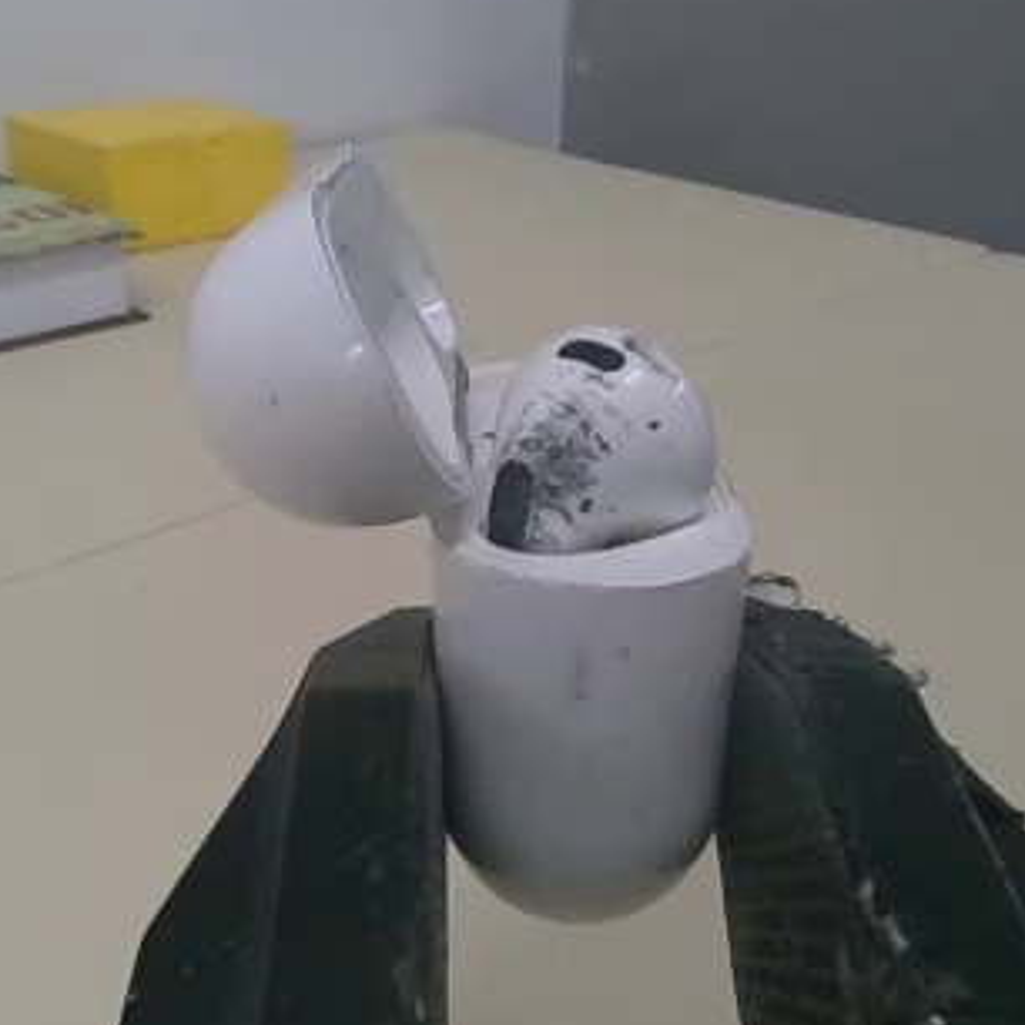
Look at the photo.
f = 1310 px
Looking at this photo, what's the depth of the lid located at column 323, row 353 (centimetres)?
That's 7.0 centimetres.
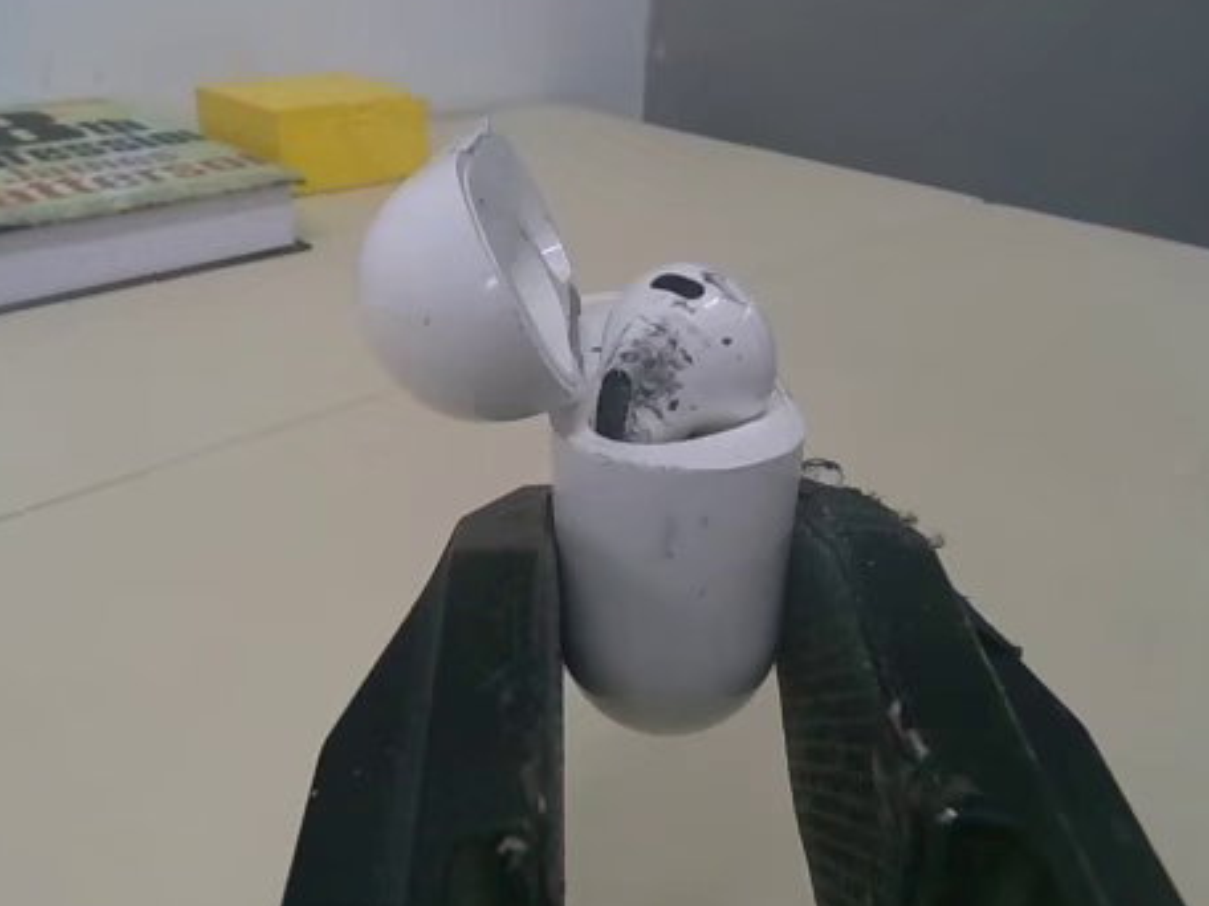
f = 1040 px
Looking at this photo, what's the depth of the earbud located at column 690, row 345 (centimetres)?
That's 7.6 centimetres.
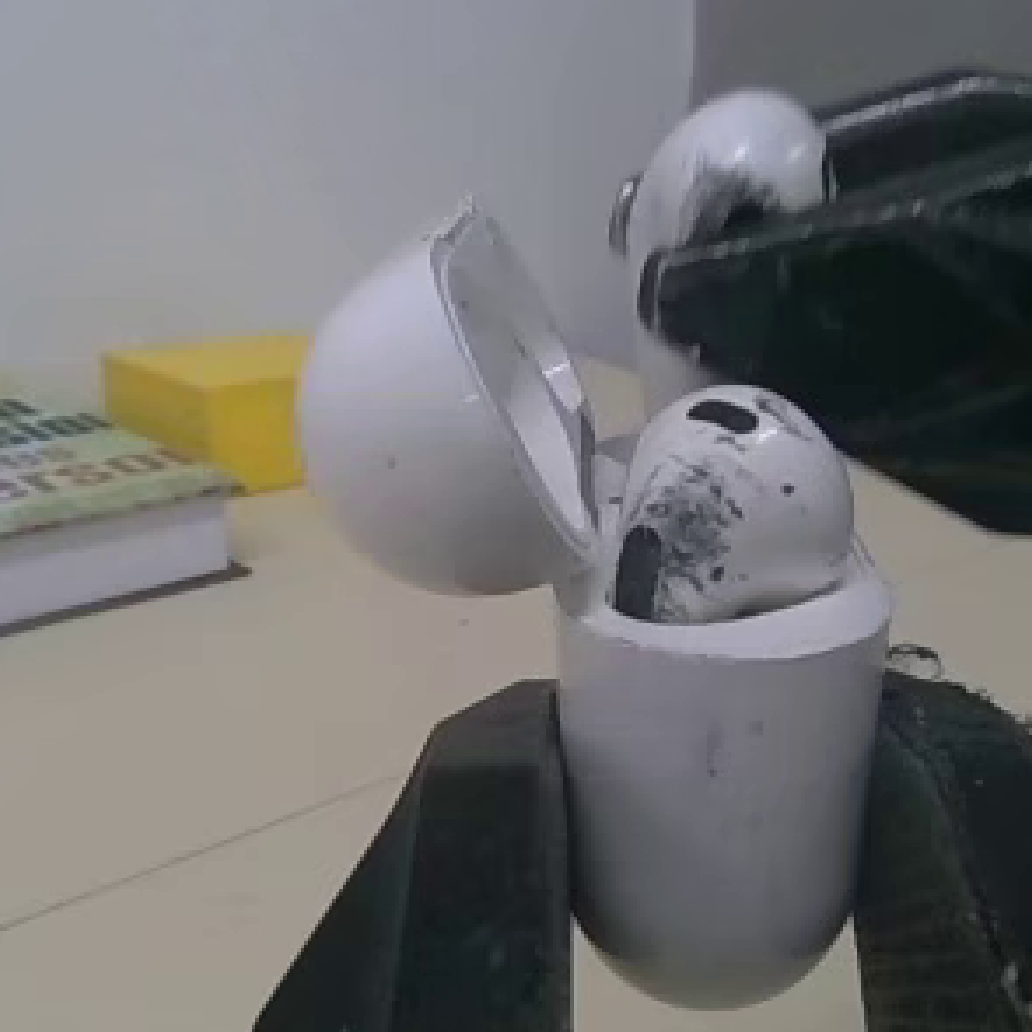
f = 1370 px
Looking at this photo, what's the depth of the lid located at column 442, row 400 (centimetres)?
That's 7.0 centimetres.
